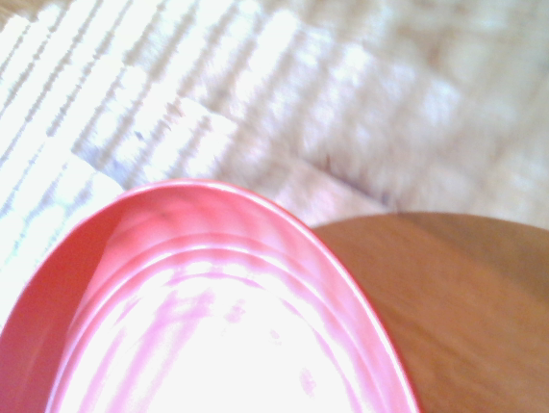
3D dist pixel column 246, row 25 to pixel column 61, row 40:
11cm
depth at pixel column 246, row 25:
26cm
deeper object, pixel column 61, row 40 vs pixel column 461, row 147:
pixel column 61, row 40
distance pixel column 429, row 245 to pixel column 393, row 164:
3cm
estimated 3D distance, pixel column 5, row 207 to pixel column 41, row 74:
7cm
